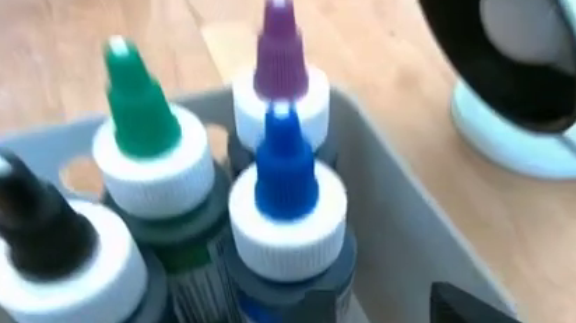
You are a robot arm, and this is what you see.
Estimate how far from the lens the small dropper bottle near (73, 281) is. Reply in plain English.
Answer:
It's 8.9 centimeters away.
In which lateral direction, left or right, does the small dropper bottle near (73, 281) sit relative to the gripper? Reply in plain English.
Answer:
Left for the small dropper bottle near (73, 281).
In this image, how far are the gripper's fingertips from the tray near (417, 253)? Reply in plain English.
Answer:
About 3.8 centimeters straight-line.
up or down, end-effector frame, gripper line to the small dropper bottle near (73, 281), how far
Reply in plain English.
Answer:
Target offset 1.4 centimeters up.
